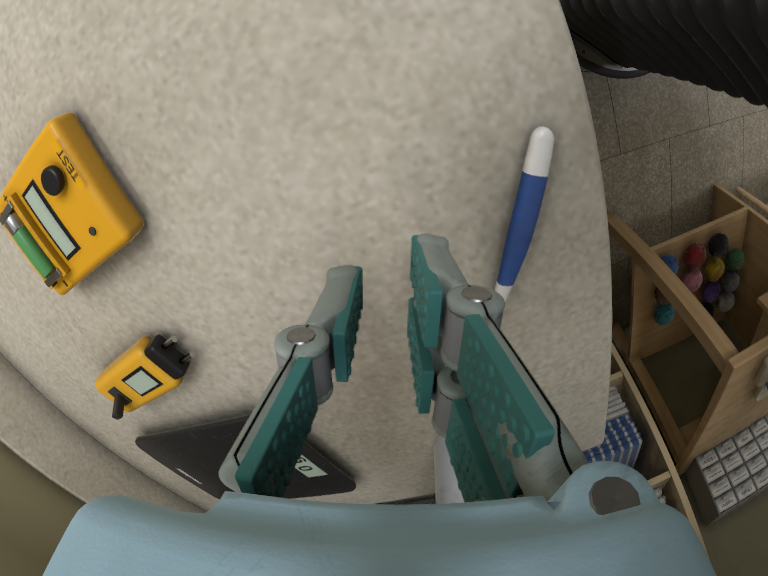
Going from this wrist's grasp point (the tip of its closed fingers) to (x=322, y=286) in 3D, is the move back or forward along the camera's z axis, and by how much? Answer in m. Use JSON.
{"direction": "forward", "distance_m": 0.093}

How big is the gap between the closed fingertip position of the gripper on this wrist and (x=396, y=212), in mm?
80

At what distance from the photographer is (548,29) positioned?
0.437ft

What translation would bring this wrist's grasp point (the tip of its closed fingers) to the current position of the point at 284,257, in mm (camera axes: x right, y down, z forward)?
(-59, -25, 80)

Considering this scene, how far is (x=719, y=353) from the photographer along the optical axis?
0.61 meters

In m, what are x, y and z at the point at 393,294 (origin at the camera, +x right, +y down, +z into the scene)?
(0.006, 0.004, 0.227)

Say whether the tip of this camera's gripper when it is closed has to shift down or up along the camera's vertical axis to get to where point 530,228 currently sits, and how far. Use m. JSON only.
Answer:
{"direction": "up", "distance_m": 0.039}

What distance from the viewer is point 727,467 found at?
2.386ft

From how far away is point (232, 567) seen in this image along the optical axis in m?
0.03

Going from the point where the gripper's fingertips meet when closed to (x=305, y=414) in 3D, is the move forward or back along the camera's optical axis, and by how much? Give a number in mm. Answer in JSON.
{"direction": "back", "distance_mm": 46}

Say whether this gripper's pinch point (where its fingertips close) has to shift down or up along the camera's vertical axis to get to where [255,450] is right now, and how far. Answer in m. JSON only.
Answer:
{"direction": "down", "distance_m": 0.023}

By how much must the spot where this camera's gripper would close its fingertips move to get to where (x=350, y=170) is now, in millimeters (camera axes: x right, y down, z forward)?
(-17, -67, 49)

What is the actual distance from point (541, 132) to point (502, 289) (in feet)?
0.31

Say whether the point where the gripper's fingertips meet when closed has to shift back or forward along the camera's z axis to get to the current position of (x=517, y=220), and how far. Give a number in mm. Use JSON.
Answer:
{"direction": "forward", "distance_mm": 55}

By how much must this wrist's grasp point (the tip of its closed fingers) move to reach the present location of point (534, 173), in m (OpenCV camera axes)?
(0.075, -0.065, 0.039)

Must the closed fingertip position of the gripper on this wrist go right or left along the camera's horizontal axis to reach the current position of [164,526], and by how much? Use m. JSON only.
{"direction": "left", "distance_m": 0.025}

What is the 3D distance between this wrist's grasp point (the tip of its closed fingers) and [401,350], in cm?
13.2

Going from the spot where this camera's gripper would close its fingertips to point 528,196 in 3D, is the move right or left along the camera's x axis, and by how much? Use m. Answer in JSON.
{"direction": "right", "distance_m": 0.074}
